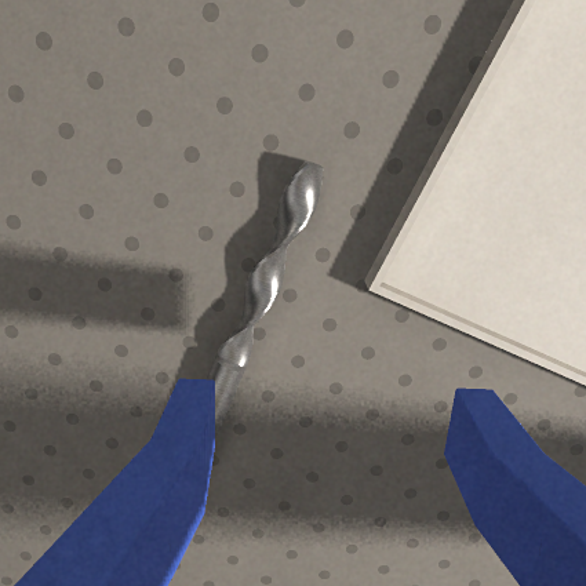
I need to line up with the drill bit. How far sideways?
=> left 1.9 cm
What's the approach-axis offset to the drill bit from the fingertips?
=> 6.0 cm
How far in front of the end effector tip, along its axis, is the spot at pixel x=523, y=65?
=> 6.6 cm
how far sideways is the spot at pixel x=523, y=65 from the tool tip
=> right 5.6 cm
